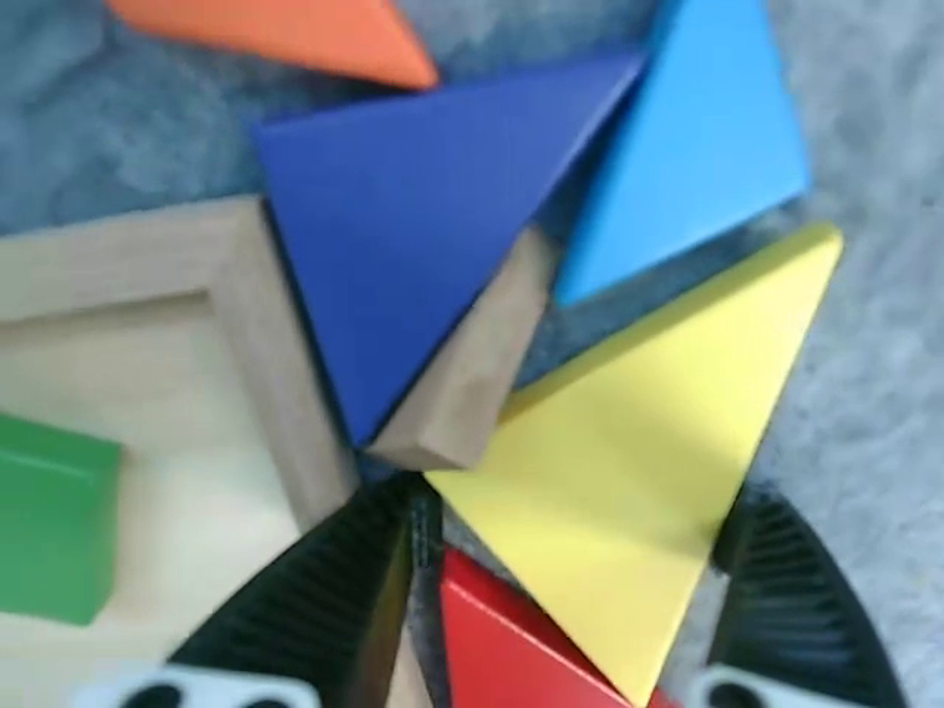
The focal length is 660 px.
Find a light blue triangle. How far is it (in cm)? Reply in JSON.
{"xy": [705, 154], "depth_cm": 7.9}
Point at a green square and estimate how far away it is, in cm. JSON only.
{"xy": [56, 472], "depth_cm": 10.0}
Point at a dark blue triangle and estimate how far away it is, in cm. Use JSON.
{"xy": [404, 198], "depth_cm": 8.0}
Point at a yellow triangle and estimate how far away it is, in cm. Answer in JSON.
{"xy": [605, 486], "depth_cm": 10.4}
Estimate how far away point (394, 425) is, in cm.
9.5
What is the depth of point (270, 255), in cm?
8.7
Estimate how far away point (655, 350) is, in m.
0.093
